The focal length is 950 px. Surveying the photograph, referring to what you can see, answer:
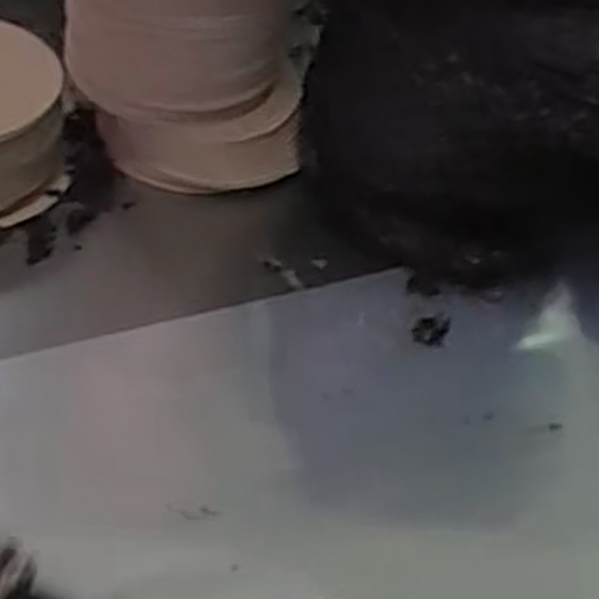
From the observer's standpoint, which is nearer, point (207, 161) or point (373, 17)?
point (373, 17)

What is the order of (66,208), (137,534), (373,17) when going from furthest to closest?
1. (66,208)
2. (373,17)
3. (137,534)

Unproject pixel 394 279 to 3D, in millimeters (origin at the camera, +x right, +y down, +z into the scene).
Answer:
(66, -14, 670)

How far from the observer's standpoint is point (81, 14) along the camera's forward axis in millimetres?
625

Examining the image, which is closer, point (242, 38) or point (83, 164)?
point (242, 38)

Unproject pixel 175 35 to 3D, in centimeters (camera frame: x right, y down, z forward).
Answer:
(-8.1, -17.2, 62.0)

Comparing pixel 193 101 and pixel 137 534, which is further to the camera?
pixel 193 101

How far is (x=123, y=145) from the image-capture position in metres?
0.697

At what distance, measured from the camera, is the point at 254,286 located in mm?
664

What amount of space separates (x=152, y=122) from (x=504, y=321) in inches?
11.17

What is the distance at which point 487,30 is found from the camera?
0.538 m

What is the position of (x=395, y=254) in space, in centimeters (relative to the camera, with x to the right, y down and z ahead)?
(6.8, -3.1, 67.7)

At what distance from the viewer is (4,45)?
2.291 feet

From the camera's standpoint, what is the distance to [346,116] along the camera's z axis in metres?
0.623

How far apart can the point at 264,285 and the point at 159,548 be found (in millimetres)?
217

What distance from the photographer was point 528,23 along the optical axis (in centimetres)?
52.4

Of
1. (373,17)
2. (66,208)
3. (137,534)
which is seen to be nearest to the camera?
(137,534)

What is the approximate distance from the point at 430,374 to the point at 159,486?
0.199 meters

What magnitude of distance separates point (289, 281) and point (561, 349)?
0.633 feet

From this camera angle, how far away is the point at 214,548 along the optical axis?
20.46 inches

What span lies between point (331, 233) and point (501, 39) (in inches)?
7.95

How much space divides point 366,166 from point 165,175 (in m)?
0.157

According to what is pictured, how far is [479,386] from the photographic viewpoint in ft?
2.063
